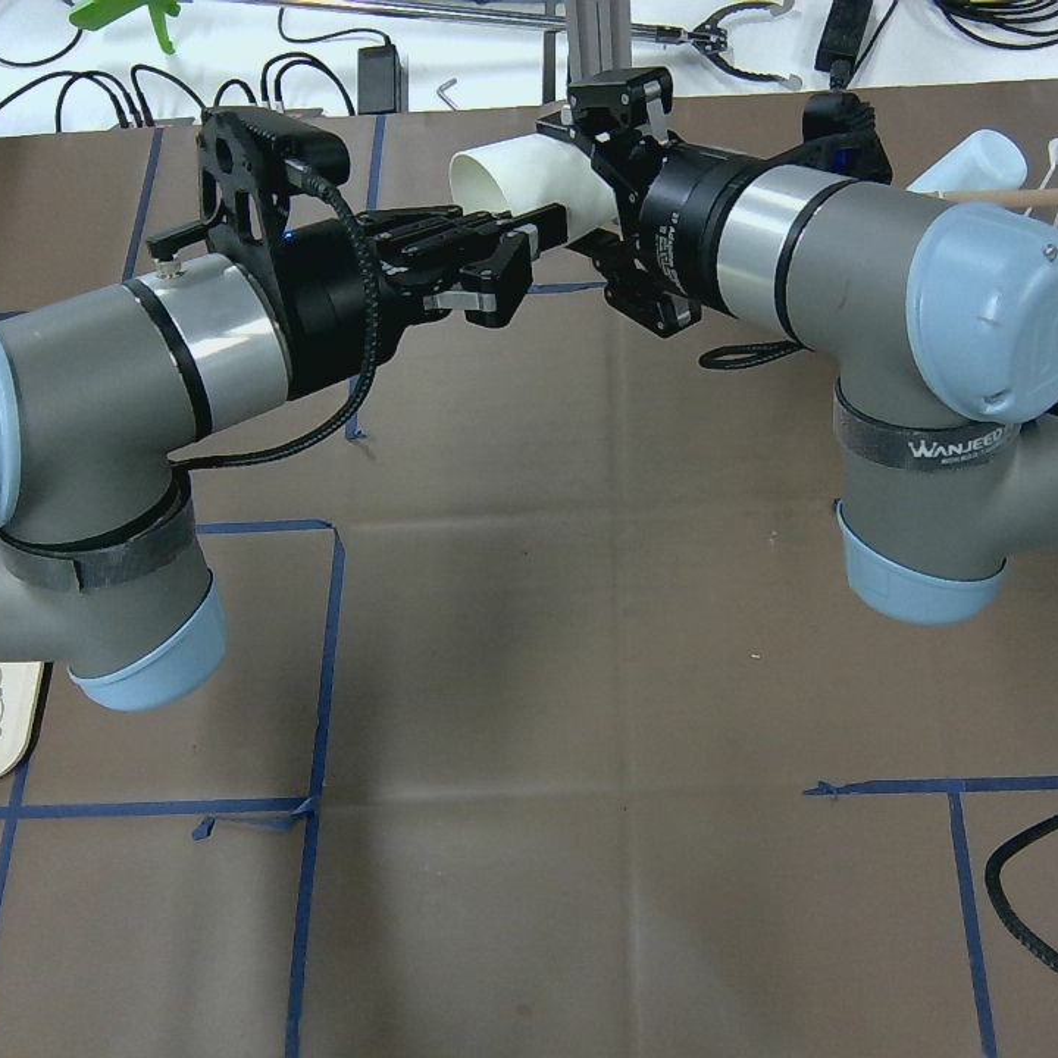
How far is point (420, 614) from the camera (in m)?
0.86
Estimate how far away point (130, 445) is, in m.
0.43
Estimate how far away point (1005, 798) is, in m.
0.77
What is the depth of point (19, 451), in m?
0.40
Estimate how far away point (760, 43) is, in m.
1.22
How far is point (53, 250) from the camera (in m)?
1.04
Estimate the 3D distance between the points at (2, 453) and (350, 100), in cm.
90.4
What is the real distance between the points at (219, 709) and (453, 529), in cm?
23.9
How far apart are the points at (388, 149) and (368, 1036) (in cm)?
83.7
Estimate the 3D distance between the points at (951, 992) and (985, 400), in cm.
50.8
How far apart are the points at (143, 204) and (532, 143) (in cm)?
65.8
